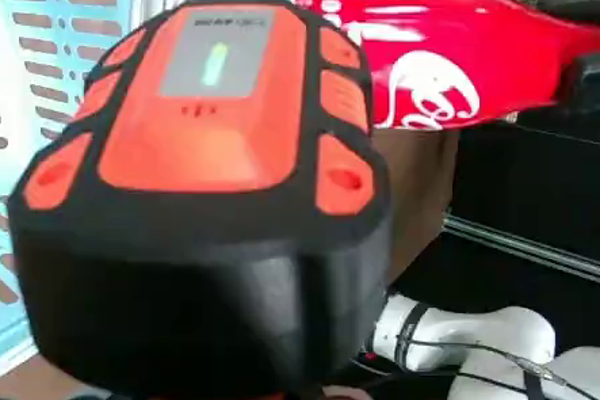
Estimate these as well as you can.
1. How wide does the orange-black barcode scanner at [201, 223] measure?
6.3 cm
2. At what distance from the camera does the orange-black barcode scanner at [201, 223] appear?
7.2 cm
